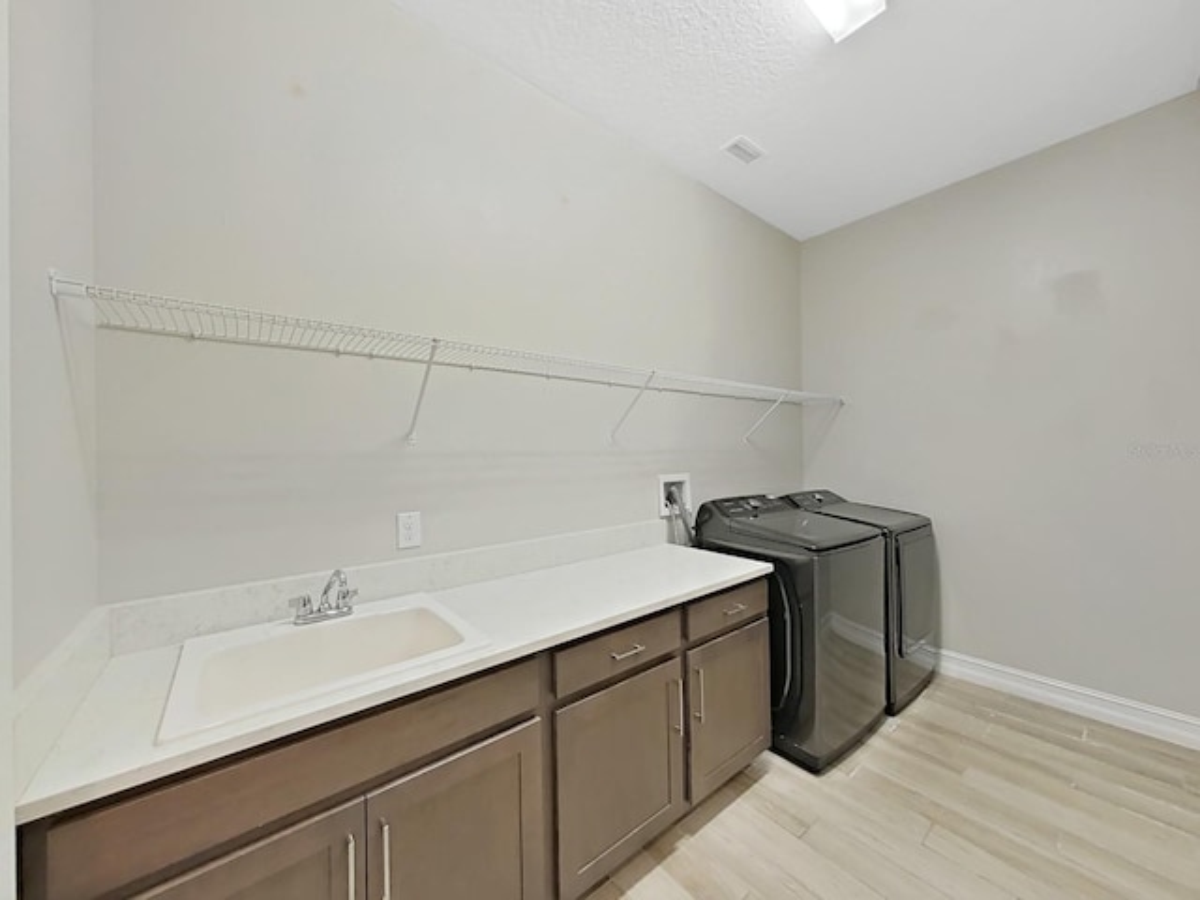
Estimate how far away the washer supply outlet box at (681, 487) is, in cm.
241.1
